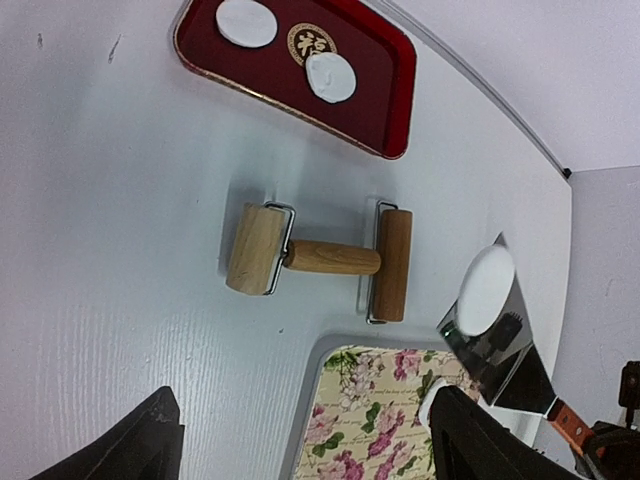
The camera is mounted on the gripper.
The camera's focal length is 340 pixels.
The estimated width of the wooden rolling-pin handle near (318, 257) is 2.3 cm.
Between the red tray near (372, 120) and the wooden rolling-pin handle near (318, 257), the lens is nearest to the wooden rolling-pin handle.
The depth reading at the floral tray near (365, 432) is 31.4 cm.
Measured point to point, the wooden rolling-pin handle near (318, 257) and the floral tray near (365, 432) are 20.5 cm apart.
